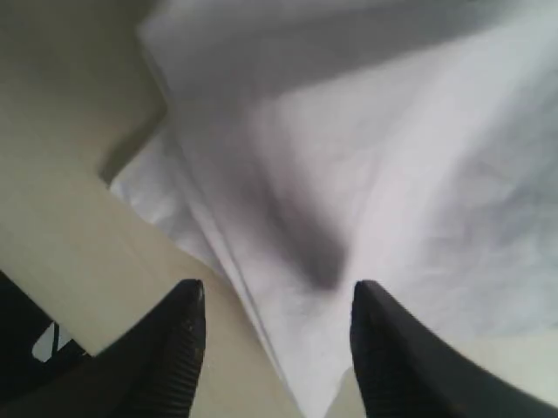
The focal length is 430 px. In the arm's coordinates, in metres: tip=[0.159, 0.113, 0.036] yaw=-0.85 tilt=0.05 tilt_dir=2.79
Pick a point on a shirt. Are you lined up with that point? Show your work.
Shirt: at (393, 157)
Going straight down, the gripper lands at: (280, 230)
Gap right in the image ≈ 0.039 m
Gap up in the image ≈ 0.029 m
Image right, in the arm's axes = (cos(yaw), sin(yaw)) = (cos(-0.85), sin(-0.85)) = (0.660, -0.751)
Image up, in the arm's axes = (-sin(yaw), cos(yaw)) = (0.751, 0.660)
Move = gap right * image right + gap up * image up = 0.039 * (0.660, -0.751) + 0.029 * (0.751, 0.660) = (0.048, -0.010) m
Goal = tip + move = (0.159, 0.113) + (0.048, -0.010) = (0.207, 0.103) m
Length of the move = sqrt(0.048^2 + (-0.010)^2) = 0.049 m
Lined up (within 0.02 m)? 0.049 >= 0.02, so no
